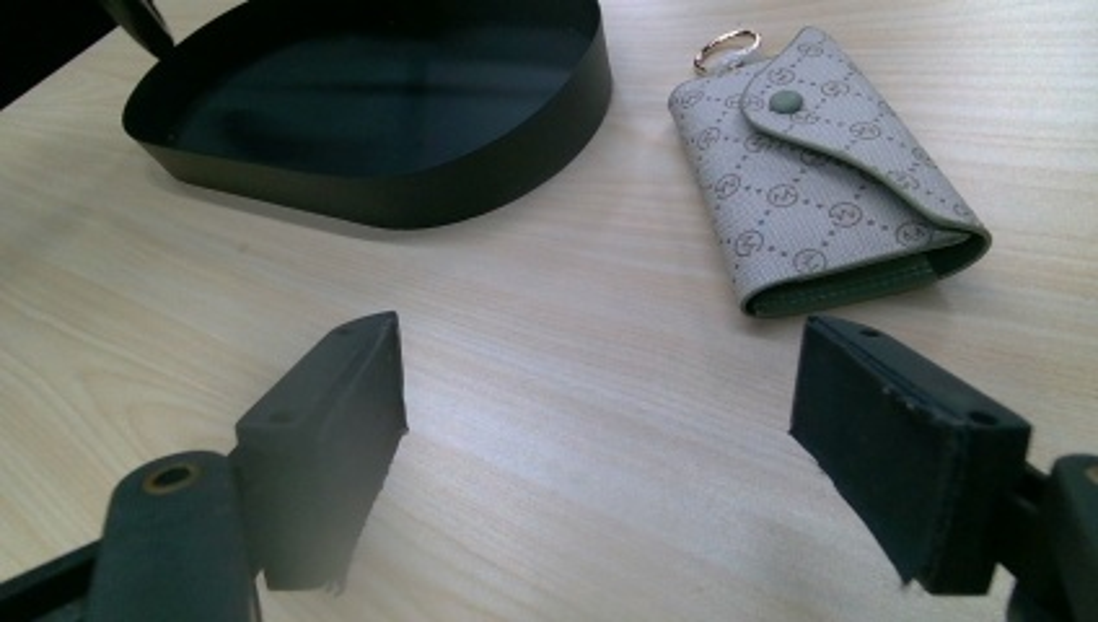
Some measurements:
Query: is the key pouch thinner than 3 centimetres across
(yes/no)
Result: No.
Query: Quick one: depth of the key pouch (cm)?
Result: 15.6 centimetres.
